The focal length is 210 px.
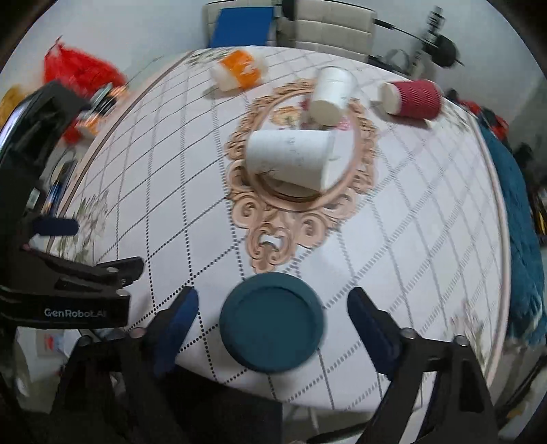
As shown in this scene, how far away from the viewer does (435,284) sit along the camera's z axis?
7.99 inches

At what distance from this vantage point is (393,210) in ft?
0.781

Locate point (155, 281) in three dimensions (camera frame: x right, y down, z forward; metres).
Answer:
(-0.139, 0.059, 0.220)

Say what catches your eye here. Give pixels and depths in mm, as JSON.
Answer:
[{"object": "orange-and-white cup", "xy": [239, 70], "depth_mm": 281}, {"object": "dark teal cup", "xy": [272, 321], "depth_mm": 108}, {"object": "red ribbed cup", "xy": [410, 99], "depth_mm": 246}]

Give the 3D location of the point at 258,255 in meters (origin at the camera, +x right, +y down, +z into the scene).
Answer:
(-0.014, 0.025, 0.227)

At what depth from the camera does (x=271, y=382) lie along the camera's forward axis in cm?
18.0

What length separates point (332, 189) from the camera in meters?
0.250

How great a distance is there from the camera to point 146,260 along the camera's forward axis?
22.9cm

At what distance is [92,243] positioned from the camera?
0.241m

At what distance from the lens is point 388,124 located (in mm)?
291

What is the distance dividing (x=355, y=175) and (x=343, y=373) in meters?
0.241

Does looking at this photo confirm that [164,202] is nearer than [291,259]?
No

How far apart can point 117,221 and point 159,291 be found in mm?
132

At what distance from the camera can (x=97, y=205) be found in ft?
0.864

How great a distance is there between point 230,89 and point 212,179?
20.3cm

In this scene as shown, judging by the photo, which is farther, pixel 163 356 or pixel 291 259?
pixel 291 259

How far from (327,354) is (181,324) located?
161 millimetres

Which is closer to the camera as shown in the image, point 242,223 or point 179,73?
point 242,223
